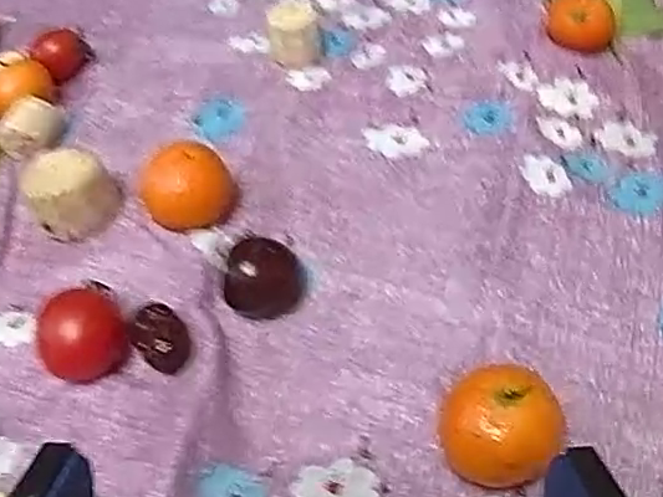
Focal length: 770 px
[request] Would moving the red tomato at (83,332) a bit to the right, as the camera sees it, bring it sideways closer to the orange at (498,416)?
[reply] yes
[request] To centre the red tomato at (83,332) in the photo, should the camera be panned right or left?
[reply] left
[request] Is there more horizontal room between the orange at (498,416) and the left edge of the photo than between it and the right edge?
[reply] yes
